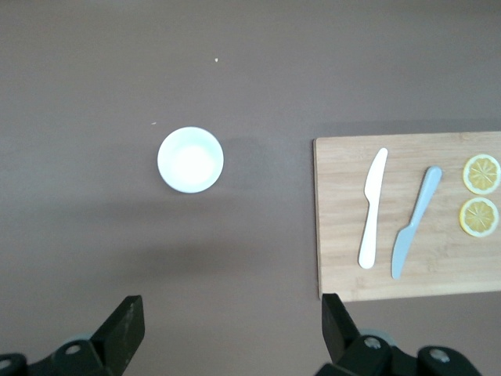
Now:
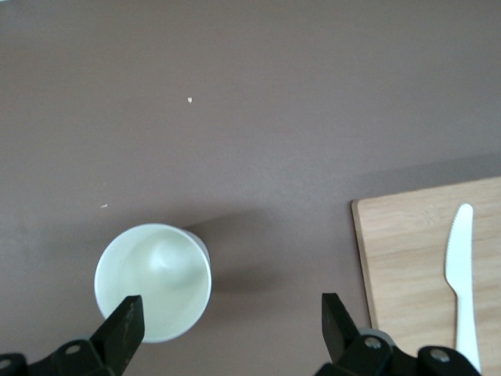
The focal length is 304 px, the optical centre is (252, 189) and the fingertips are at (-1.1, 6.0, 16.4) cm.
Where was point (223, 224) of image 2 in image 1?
[230, 144]
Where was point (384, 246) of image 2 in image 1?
[329, 168]
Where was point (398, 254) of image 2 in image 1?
[337, 174]
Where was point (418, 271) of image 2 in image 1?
[348, 186]
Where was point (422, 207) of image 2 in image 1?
[356, 147]
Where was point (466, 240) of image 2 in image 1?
[380, 171]
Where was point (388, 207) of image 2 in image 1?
[335, 144]
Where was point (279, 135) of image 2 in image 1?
[272, 90]
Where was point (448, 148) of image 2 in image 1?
[380, 112]
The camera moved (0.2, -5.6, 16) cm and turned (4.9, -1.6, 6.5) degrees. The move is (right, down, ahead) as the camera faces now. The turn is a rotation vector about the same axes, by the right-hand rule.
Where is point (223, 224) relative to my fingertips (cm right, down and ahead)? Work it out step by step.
Same point in image 1: (230, 144)
Lens distortion: small
Without the rotation = (230, 144) rotated by (-4.9, 1.6, -6.5) degrees = (235, 173)
Disparity in y = 173 - 224 = -51 px
Pixels from centre = 173 - 189 = -16 px
Depth = (focal length * move down - pixels from centre * move ahead) / disparity = (304 * (-5.6) - (-16) * 16) / (-51) = (-1702.4 - (-256)) / (-51) = -1446.4 / (-51) = 28.4 cm
Right of the camera = (x - centre x) * depth / focal length = (223 - 252) * 28.4 / 304 = -2.7 cm
Down from the camera = (y - centre y) * depth / focal length = (224 - 189) * 28.4 / 304 = 3.3 cm
Offset = (right, down, depth) - fingertips = (-2.7, 3.3, 28.4) - (-1.1, 6.0, 16.4) = (-1.6, -2.7, 12.0) cm
If I closed now, would that point be between the fingertips? no
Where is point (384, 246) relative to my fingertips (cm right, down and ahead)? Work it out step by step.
Same point in image 1: (329, 168)
Lens distortion: small
Without the rotation = (329, 168) rotated by (-4.9, 1.6, -6.5) degrees = (336, 185)
Disparity in y = 185 - 246 = -61 px
Pixels from centre = 185 - 189 = -4 px
Depth = (focal length * move down - pixels from centre * move ahead) / disparity = (304 * (-5.6) - (-4) * 16) / (-61) = (-1702.4 - (-64)) / (-61) = -1638.4 / (-61) = 26.9 cm
Right of the camera = (x - centre x) * depth / focal length = (384 - 252) * 26.9 / 304 = 11.7 cm
Down from the camera = (y - centre y) * depth / focal length = (246 - 189) * 26.9 / 304 = 5.0 cm
Offset = (right, down, depth) - fingertips = (11.7, 5.0, 26.9) - (-1.1, 6.0, 16.4) = (12.8, -1.0, 10.5) cm
If I closed now, would that point be between the fingertips? no
